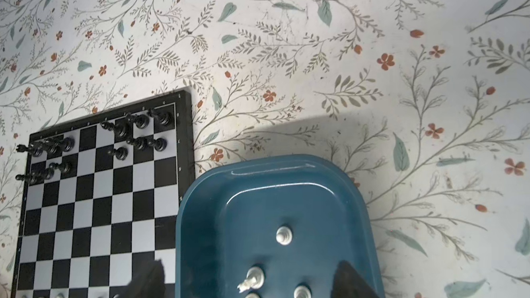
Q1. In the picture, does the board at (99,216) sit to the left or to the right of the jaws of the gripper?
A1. left

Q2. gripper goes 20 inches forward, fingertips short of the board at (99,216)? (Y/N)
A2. N

